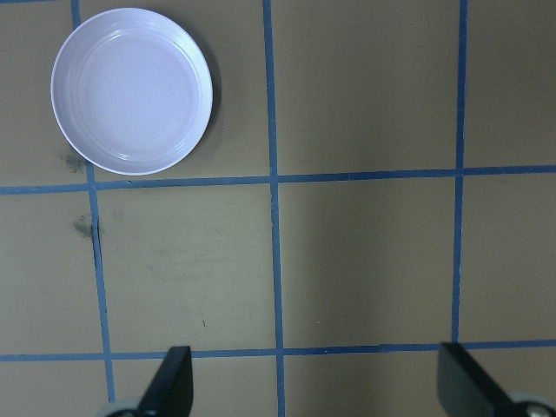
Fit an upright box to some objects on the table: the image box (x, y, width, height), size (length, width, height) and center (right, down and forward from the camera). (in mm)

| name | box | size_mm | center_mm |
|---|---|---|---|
| white plate | [50, 9, 162, 166] | [194, 193, 22] | [-181, -143, 506] |

